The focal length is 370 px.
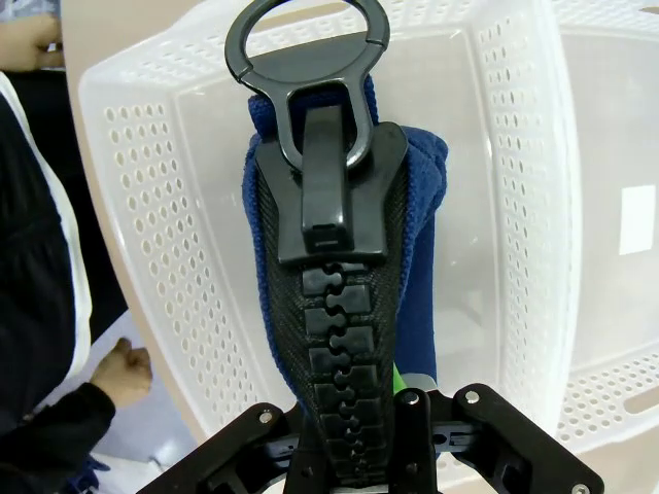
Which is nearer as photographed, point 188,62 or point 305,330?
point 305,330

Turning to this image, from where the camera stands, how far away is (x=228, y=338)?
0.25 metres

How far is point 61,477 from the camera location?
0.809 feet

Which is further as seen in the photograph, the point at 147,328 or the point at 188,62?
the point at 147,328

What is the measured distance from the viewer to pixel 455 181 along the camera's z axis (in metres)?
0.21

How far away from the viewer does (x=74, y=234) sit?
0.28 meters

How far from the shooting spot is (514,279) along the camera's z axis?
0.21 meters

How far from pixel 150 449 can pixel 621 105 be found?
2.33 metres

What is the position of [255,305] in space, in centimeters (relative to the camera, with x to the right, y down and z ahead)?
(-5.1, 3.6, 25.2)

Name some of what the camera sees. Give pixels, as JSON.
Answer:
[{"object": "pouch", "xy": [421, 237]}]

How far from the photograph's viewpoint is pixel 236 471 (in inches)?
3.28

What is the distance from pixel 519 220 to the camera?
19.1 centimetres

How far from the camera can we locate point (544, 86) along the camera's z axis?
130mm

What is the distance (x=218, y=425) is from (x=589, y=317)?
0.28 metres

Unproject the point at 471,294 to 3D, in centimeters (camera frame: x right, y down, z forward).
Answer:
(9.4, 2.8, 23.7)

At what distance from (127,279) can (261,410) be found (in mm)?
211

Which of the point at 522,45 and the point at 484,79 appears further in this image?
the point at 484,79

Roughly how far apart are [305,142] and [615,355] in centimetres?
31.8
